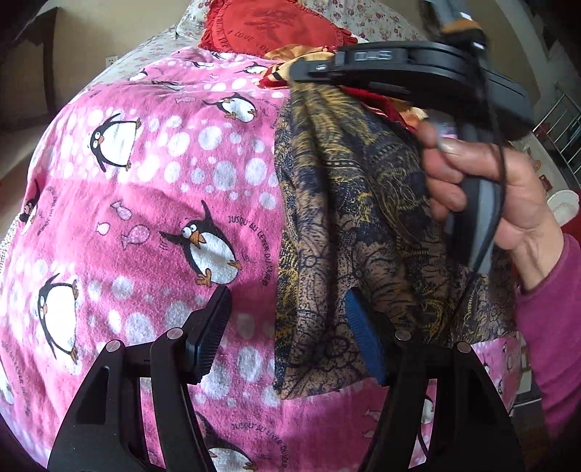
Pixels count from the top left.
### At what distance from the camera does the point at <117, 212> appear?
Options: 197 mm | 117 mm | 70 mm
117 mm

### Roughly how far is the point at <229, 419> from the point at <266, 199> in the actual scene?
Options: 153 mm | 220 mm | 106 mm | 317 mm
153 mm

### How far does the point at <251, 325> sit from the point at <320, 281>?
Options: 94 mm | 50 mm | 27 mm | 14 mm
50 mm

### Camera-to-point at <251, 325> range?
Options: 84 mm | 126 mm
126 mm

